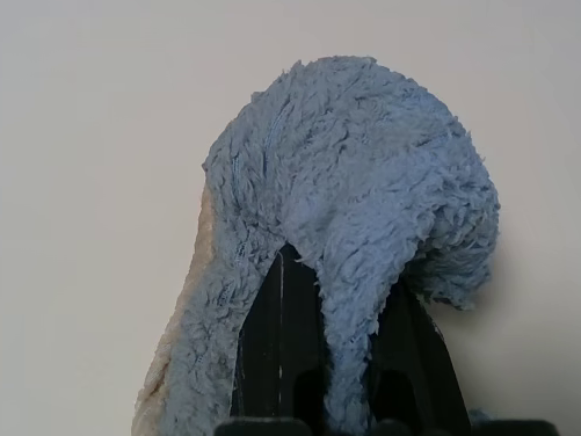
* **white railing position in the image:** Not in view
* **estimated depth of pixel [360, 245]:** 9.1 cm
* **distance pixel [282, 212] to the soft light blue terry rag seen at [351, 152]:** 2.2 cm
